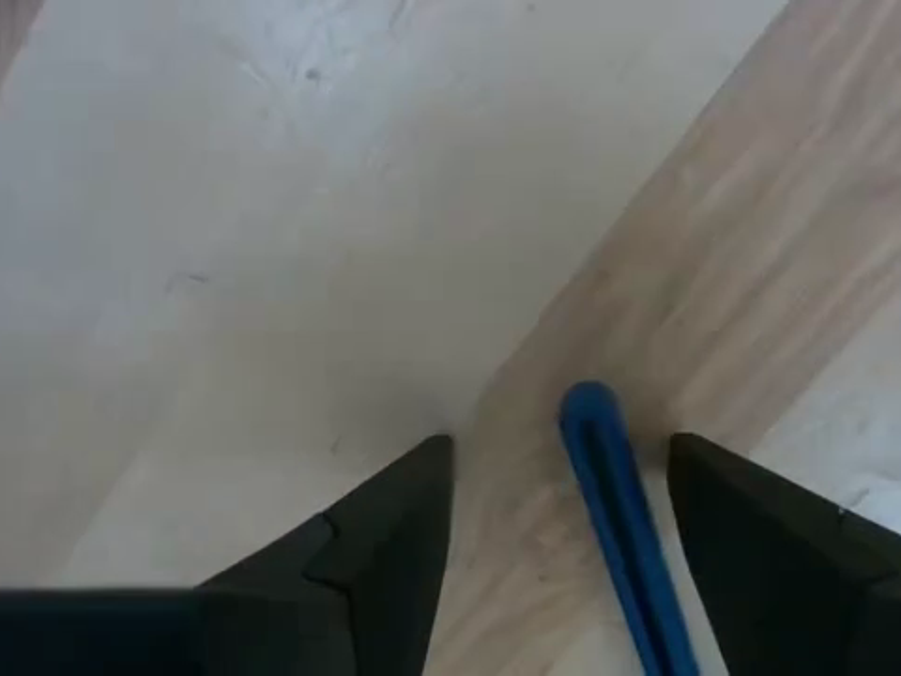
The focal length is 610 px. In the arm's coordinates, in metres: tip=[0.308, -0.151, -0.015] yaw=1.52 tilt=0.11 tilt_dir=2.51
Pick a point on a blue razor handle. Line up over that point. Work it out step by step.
Blue razor handle: pixel (618, 517)
Going straight down, the gripper lands at: (569, 449)
Error right in the picture ≈ 0.010 m
Error up in the picture ≈ -0.013 m
Picture right, in the arm's axes = (cos(yaw), sin(yaw)) = (cos(1.52), sin(1.52)) = (0.051, 0.999)
Picture up, in the arm's axes = (-sin(yaw), cos(yaw)) = (-0.999, 0.051)
Move = error right · picture right + error up · picture up = 0.010 · (0.051, 0.999) + (-0.013) · (-0.999, 0.051) = (0.013, 0.009) m
Goal = tip + move = (0.308, -0.151) + (0.013, 0.009) = (0.321, -0.142) m
Length of the move = √(0.013² + 0.009²) = 0.016 m
Lined up to begin with (within 0.02 m)? 0.016 < 0.02, so yes
